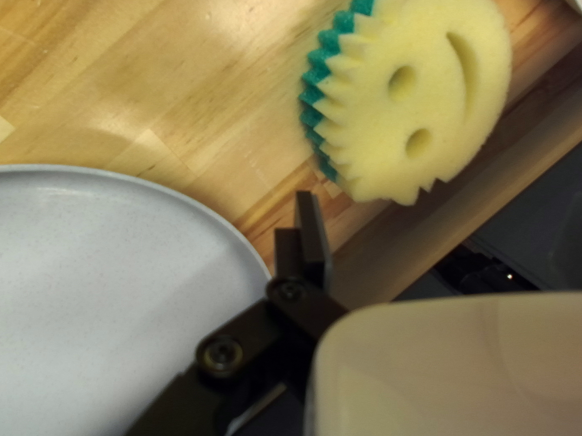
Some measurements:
proximity winner the sponge at column 436, row 105 vs point column 427, row 383 = Point column 427, row 383.
the grey plate at column 64, row 290 or point column 507, row 367 farther away = The grey plate at column 64, row 290.
viewer distance to point column 102, row 136 = 18.3cm.
nearest to cam (point column 538, row 168|point column 213, row 30) = Point column 213, row 30.
distance from the sponge at column 436, row 105 to point column 160, row 103 = 12.8cm.
Euclidean distance point column 427, row 383 to the grey plate at column 64, row 290 = 19.4cm.
distance camera to point column 160, row 103 = 18.8cm.
depth reading for point column 162, row 24 = 17.3cm.
